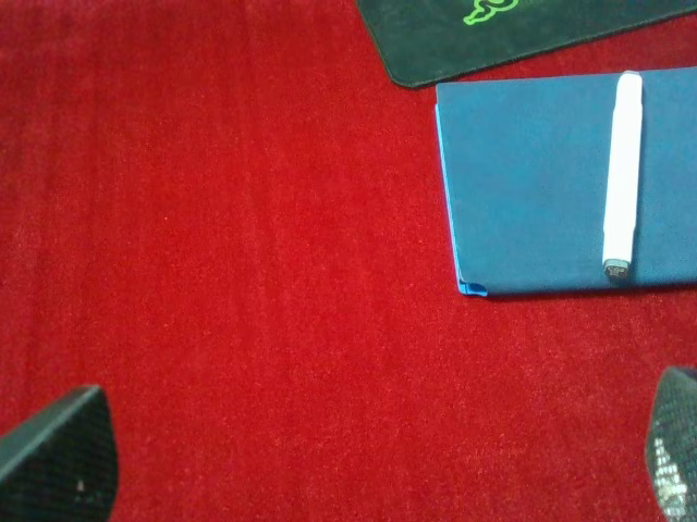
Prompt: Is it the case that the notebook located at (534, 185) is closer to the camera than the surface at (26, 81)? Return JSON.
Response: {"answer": true}

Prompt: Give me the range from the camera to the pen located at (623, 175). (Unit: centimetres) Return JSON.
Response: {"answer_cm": 39.9}

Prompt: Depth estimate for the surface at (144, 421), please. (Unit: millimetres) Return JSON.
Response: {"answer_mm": 359}

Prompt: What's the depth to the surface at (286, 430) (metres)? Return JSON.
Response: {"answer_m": 0.354}

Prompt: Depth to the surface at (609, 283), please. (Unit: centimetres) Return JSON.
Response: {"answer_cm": 37.9}

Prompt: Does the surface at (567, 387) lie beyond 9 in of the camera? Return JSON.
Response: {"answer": true}

